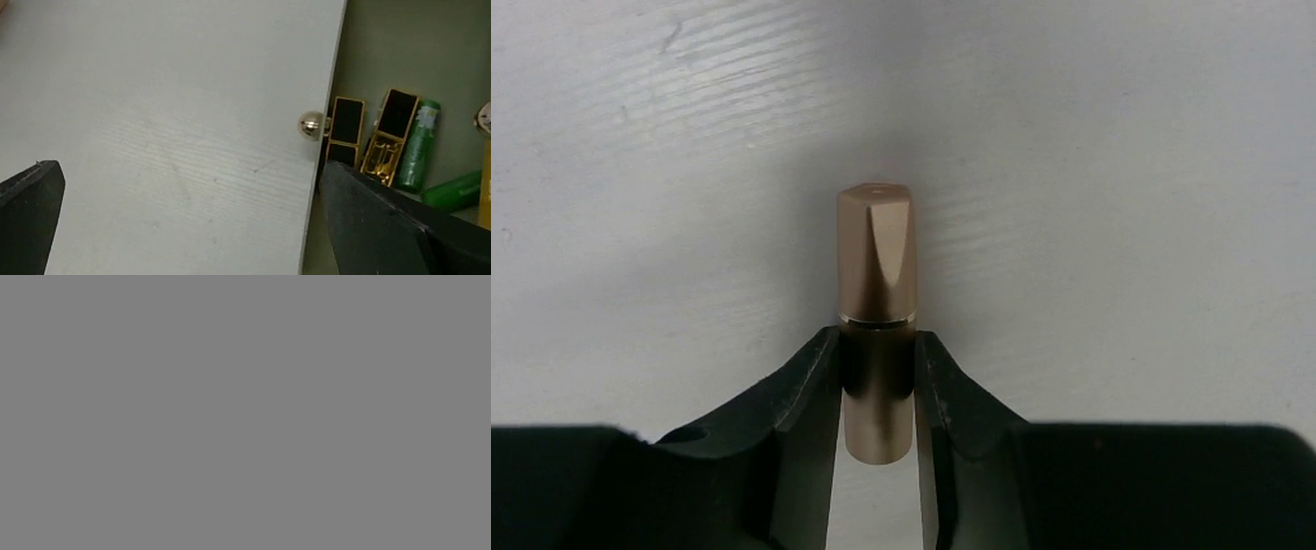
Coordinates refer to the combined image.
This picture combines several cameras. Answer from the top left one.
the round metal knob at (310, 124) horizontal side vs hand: right
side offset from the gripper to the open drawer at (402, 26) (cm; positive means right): +15.8
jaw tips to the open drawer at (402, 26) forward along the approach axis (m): 0.187
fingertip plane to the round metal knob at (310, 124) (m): 0.126
